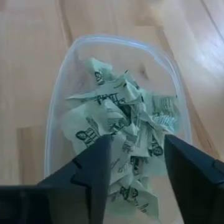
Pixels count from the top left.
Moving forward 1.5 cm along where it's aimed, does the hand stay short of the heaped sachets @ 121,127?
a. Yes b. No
a.

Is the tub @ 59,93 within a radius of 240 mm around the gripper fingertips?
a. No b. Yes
b.

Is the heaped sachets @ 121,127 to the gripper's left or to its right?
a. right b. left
b.

